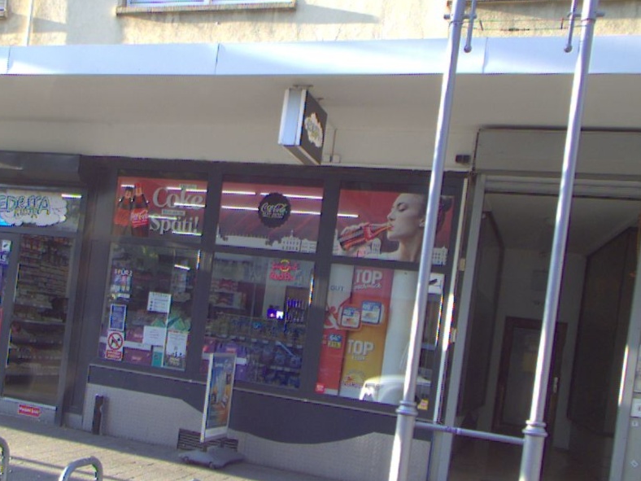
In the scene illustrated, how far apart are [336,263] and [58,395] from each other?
16.0ft

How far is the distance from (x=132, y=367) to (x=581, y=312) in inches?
299

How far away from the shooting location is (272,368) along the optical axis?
1016 centimetres

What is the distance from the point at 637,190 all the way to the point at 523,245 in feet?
16.3

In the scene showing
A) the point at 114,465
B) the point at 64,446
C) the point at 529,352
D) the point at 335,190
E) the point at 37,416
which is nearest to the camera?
the point at 114,465

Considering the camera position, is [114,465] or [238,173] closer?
[114,465]

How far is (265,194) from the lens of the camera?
30.0 feet

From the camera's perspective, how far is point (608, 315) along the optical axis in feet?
37.5

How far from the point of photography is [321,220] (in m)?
8.92

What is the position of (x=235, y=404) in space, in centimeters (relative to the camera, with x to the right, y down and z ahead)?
(-96, 177, 891)

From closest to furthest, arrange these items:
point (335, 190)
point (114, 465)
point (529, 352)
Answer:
point (114, 465) → point (335, 190) → point (529, 352)

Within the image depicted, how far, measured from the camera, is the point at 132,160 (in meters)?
9.67

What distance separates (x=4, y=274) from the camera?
10.1 metres

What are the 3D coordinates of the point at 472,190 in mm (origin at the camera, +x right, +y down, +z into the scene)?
(1522, -467, 8711)

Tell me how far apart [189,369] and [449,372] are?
290 centimetres

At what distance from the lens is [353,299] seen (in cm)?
889

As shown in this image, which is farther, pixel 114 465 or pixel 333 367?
pixel 333 367

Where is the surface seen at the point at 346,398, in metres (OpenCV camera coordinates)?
(0.27, 1.64, 8.68)

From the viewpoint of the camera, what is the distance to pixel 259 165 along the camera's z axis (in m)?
9.30

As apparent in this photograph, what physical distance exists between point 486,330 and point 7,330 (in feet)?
26.0

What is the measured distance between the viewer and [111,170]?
9697mm

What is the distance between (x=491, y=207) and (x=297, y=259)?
271 centimetres

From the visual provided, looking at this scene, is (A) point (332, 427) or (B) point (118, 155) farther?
(B) point (118, 155)
